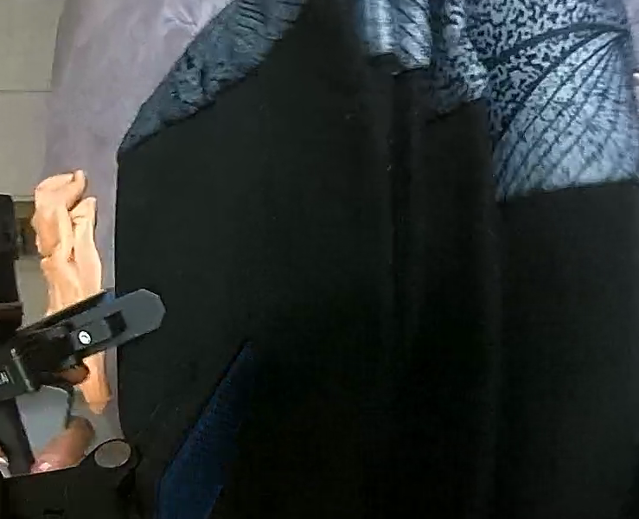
1. Taking 5 centimeters as the threshold, is point 448,493 beyond it from the camera? Reply YES or NO.
YES.
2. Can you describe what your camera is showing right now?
Dark clothing with shiny, patterned blue-grey bands is spread over a pale lilac cover, with a crumpled peach cloth and dark gripper parts at the left.
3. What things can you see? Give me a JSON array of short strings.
["black garment fabric", "shiny patterned blue-grey bands", "dark blue fabric patch", "peach cloth", "pale lilac cover", "dark gripper parts", "part of a person's fingers"]
4. I'm trying to figure out if the peach cloth at pixel 64,237 or the patterned waistband at pixel 539,80 is closer to the camera. Which?
The patterned waistband.
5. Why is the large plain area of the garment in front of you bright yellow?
It isn't yellow; the large plain area of the garment is black.
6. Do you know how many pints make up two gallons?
Two gallons is sixteen pints.
7. Of the two, point 21,355 and point 511,301, which one is farther back?
Point 21,355.
